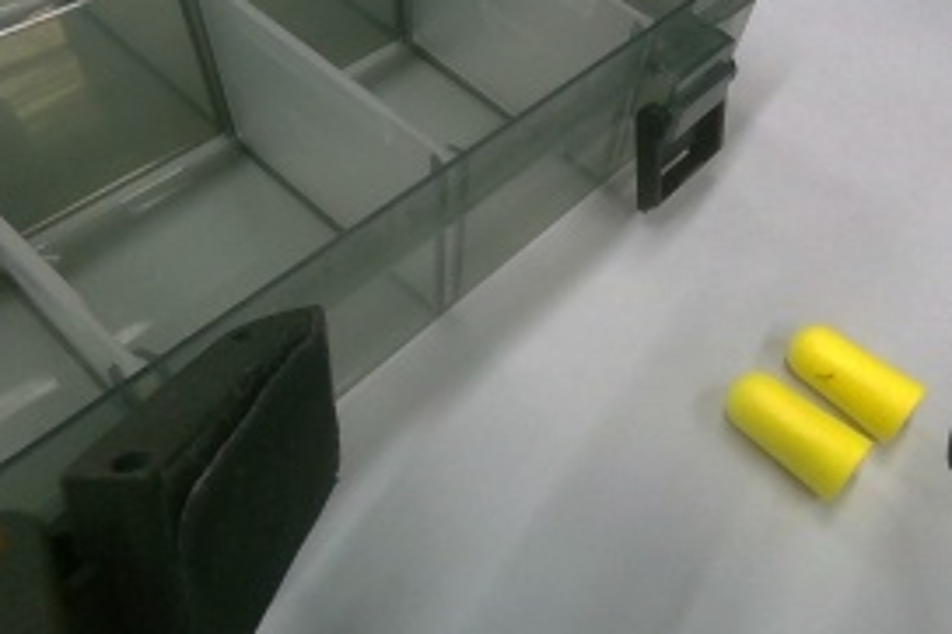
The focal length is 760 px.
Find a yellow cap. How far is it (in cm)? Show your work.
Position in the image: (799, 436)
Edge pixels: (736, 387), (851, 473)
Span in the image = sqrt((851 - 736)^2 + (473 - 387)^2) = 144 px
Real span ≈ 2.3 cm
Distance from the camera = focal length * real span / span in the image = 760 * 2.3 / 144 = 12.1 cm
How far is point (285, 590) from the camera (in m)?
0.11
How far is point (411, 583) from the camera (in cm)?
11.6
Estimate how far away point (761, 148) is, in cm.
18.3
